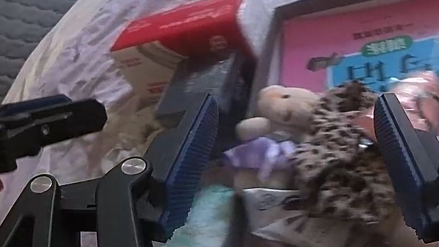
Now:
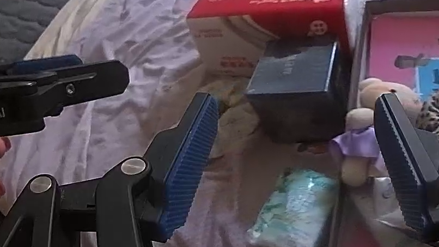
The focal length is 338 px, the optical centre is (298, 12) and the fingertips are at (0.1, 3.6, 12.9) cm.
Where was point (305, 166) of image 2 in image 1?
[212, 180]
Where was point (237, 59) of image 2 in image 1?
[162, 84]
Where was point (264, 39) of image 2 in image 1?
[175, 61]
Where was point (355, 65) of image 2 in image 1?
[259, 75]
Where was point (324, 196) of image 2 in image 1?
[225, 209]
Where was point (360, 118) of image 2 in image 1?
[251, 128]
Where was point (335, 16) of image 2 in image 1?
[232, 29]
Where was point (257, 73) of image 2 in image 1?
[165, 95]
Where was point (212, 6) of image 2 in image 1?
[130, 37]
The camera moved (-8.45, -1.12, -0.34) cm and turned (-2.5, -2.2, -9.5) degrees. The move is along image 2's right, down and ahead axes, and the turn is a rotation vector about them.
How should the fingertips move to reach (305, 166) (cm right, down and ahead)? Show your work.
Same point in image 1: (212, 180)
Lens distortion: too large to triangulate
Estimated depth ≈ 27.8 cm
Right of the camera ≈ 0.6 cm
Down from the camera ≈ 13.7 cm
Offset = (right, down, depth) - fingertips = (0.6, 13.7, 27.8) - (0.1, 3.6, 12.9) = (0.5, 10.1, 14.9) cm
Between the fingers? no
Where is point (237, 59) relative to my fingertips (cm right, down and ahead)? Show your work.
Same point in image 1: (162, 84)
Lens distortion: too large to triangulate
Estimated depth ≈ 36.3 cm
Right of the camera ≈ -6.7 cm
Down from the camera ≈ 5.1 cm
Offset = (right, down, depth) - fingertips = (-6.7, 5.1, 36.3) - (0.1, 3.6, 12.9) = (-6.8, 1.5, 23.4) cm
Between the fingers? no
